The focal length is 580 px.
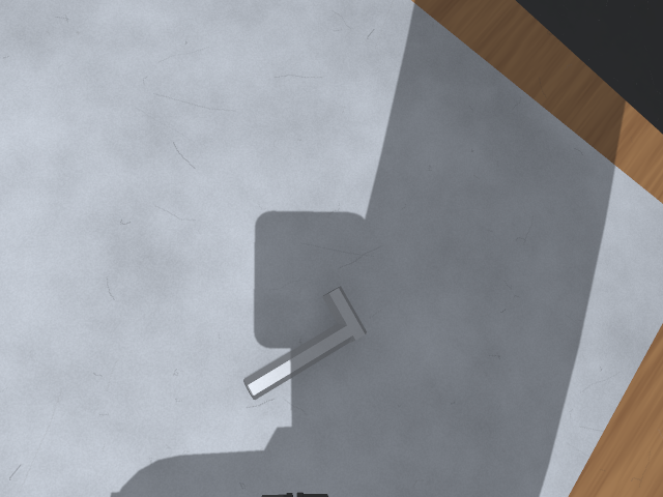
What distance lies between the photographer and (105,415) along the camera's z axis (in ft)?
0.743

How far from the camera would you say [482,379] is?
10.55 inches

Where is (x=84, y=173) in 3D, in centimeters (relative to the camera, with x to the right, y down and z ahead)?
(-10.4, -3.2, 24.0)

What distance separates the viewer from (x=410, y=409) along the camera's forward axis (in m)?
0.258

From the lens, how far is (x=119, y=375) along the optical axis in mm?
230

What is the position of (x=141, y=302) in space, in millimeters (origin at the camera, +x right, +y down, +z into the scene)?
(-79, 22, 237)

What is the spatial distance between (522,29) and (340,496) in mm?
243

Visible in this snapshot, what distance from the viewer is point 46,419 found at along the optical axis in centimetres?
22.1

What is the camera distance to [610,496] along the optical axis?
27.6 centimetres

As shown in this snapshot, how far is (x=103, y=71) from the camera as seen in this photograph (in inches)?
9.78

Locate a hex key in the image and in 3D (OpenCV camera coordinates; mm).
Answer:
[311,348], at (-9, 42, 243)

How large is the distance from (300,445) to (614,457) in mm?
148

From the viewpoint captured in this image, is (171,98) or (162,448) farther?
(171,98)

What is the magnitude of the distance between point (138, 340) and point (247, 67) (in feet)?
0.427

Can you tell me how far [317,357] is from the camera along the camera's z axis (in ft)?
0.798

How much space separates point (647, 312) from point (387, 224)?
13.6 cm
